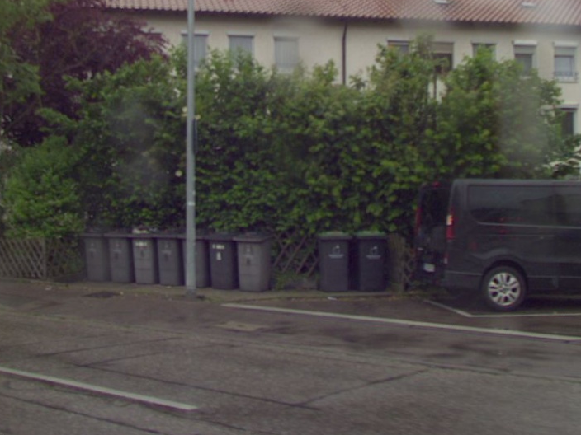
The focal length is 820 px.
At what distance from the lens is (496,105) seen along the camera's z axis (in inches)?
588

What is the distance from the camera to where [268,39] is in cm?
3346

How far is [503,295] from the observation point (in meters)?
12.5

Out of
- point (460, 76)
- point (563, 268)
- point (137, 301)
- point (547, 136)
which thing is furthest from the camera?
point (460, 76)

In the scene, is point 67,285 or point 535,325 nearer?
point 535,325

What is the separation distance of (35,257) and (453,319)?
8.30 m

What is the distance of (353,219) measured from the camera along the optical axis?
1527 centimetres

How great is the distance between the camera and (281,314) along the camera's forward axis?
12319mm

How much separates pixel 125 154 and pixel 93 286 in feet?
8.98

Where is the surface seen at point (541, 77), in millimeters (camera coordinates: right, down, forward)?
(4988, -2733, 16782)

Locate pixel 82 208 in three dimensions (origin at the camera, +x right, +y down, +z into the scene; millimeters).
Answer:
(-4384, -175, 17110)

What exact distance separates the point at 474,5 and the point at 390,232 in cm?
2524

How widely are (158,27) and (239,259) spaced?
64.6 feet

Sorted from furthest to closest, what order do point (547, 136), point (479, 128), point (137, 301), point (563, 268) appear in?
point (547, 136)
point (479, 128)
point (137, 301)
point (563, 268)

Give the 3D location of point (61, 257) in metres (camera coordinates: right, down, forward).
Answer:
(-4.63, 0.79, 16.37)

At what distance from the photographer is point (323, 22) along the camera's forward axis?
112ft

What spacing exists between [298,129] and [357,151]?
1.18m

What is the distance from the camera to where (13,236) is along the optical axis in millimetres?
16518

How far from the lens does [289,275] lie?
1530 cm

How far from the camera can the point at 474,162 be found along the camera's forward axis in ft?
48.5

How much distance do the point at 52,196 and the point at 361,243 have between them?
6338 millimetres

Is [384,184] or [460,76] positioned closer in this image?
[384,184]

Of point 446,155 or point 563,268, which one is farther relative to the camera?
point 446,155
